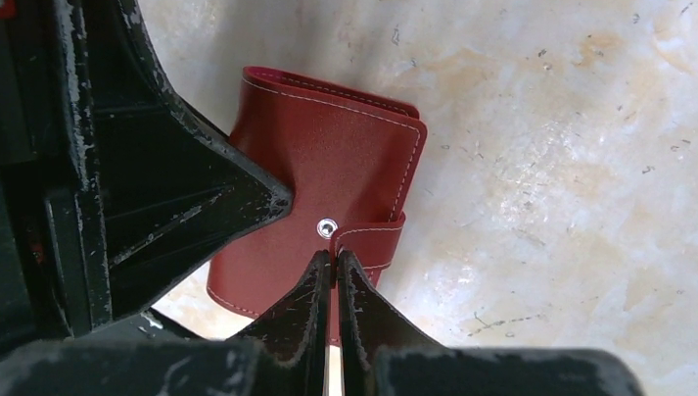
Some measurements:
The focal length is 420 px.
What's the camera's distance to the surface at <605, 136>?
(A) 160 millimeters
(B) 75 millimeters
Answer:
(A)
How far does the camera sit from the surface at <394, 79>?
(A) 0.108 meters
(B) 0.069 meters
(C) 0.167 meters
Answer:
(C)
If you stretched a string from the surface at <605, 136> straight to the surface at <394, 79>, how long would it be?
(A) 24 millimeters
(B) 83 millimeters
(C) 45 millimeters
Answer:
(B)
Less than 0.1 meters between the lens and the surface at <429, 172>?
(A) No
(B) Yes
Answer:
(A)
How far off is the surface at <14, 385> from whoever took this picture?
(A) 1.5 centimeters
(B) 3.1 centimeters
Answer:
(B)
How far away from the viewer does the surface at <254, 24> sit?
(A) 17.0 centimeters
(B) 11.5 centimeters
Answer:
(A)
